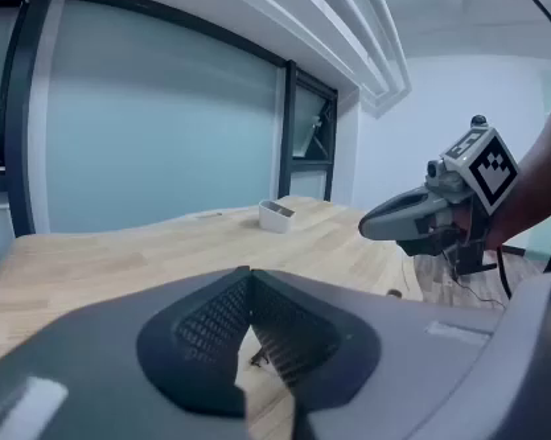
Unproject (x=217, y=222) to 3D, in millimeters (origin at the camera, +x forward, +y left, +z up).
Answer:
(775, 229, -15)

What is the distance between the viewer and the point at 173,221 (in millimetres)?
728

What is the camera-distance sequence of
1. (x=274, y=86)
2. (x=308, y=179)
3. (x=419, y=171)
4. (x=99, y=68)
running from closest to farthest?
1. (x=99, y=68)
2. (x=274, y=86)
3. (x=308, y=179)
4. (x=419, y=171)

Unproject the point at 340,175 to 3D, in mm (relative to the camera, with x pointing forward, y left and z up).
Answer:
(2647, -896, 589)

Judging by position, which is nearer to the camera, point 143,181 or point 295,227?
point 295,227

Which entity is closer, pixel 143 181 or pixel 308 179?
pixel 143 181

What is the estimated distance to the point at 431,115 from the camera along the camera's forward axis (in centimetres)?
244.4

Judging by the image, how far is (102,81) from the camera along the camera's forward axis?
577 millimetres

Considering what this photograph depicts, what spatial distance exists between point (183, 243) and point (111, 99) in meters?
0.818

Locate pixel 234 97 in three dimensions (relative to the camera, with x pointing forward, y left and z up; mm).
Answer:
(1228, 284, 881)

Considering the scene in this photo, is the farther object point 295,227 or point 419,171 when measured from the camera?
point 419,171

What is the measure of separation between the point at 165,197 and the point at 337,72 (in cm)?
209.4

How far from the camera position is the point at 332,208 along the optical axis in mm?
1126

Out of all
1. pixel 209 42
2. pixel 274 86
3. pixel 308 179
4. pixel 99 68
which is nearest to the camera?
pixel 99 68

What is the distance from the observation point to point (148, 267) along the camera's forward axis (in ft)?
1.408

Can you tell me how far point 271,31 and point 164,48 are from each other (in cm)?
77.2

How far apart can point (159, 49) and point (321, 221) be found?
4.138ft

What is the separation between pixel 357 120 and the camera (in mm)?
2346

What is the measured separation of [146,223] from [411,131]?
3645mm

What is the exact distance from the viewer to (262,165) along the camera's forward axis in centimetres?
164.8

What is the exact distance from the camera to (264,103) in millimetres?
1478

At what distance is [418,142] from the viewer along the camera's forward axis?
2666 mm

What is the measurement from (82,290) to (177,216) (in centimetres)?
91.0
